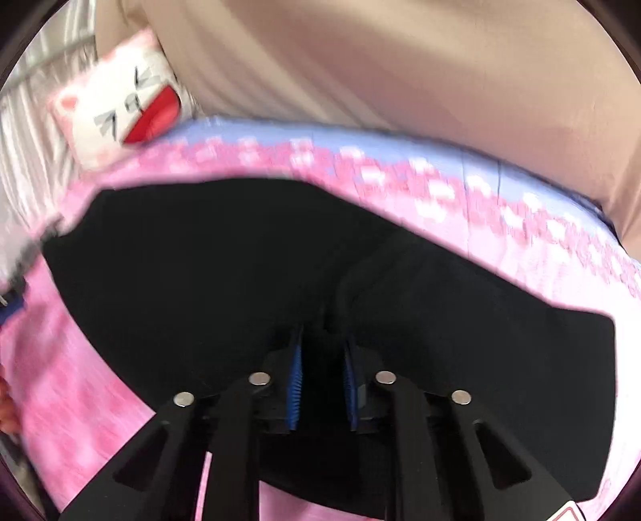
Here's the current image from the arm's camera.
Kindly provide the distance between the pants at (248, 261) and the surface at (205, 326). Use centimetres. Round it. Digits only.
=> 6
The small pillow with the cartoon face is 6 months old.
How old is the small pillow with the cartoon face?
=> The small pillow is 6 months old.
Can you tell how far the surface at (368, 426) is from the camera? Use centimetres. Round it. Digits only.
=> 7
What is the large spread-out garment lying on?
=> The garment is lying on patterned bedding.
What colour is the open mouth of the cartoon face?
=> Red
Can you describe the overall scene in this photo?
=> A black garment that looks like pants or shorts is spread over pink patterned bedding, with gripper jaws reaching in from the bottom of the view. A small white pillow with a cartoon face sits at the upper left, and a large beige padded surface runs along the back.
please estimate depth for the pants at (248, 261)
Use centimetres. Round it. Digits only.
=> 18
